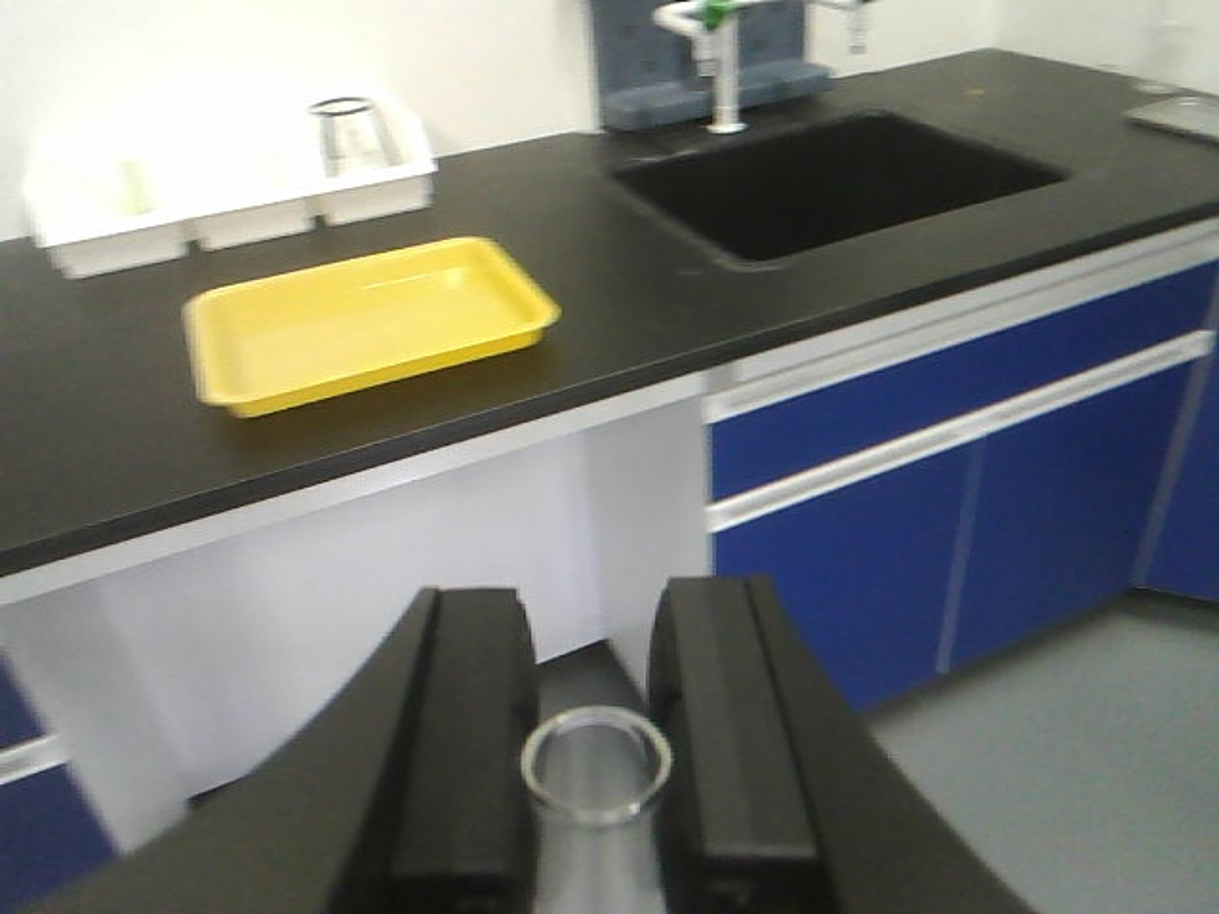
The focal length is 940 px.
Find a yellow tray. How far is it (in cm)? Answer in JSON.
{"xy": [298, 337], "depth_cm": 97.2}
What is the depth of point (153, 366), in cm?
93.1
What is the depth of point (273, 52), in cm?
129.4
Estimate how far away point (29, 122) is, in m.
1.21
